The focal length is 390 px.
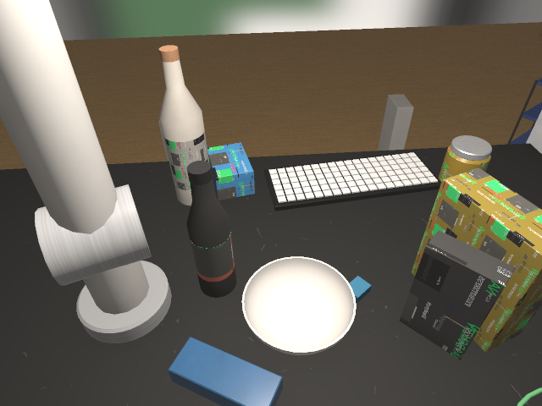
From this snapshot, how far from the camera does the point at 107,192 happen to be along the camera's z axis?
452 millimetres

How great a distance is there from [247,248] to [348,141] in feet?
7.214

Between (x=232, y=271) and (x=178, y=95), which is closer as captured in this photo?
(x=232, y=271)

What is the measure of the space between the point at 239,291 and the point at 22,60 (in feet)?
1.391

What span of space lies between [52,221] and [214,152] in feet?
1.378

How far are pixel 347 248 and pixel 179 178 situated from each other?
34.3cm

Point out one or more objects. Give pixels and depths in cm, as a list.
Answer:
- box (499,235): 45.8 cm
- bottle (210,234): 52.3 cm
- block (360,288): 60.2 cm

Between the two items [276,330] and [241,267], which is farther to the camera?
[241,267]

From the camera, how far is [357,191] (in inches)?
30.86

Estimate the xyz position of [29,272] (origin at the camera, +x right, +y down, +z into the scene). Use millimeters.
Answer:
(-412, 119, 658)

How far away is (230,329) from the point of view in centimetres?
56.9

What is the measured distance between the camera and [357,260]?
2.188 feet

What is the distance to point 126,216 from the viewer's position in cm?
46.6

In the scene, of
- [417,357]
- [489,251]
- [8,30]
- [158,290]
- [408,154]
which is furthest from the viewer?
[408,154]

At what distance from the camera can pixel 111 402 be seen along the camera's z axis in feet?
1.618

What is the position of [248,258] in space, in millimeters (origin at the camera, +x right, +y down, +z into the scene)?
(-39, 97, 674)

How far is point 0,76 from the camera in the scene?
338mm

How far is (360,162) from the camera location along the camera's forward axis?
86.1 centimetres
